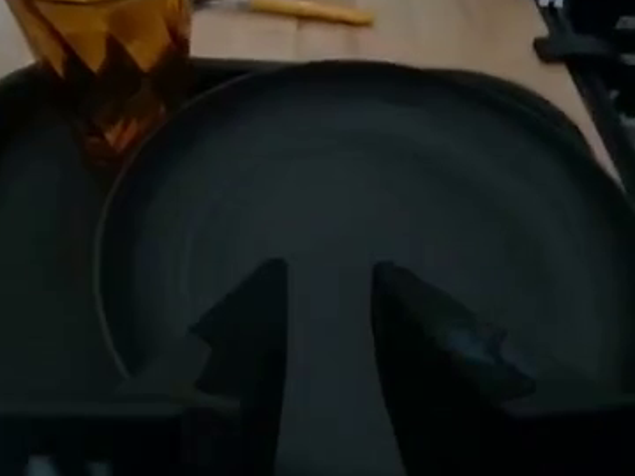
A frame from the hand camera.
Prompt: Find the amber cup and give the pixel. Not visible? Then just say "N/A".
Response: <99, 14>

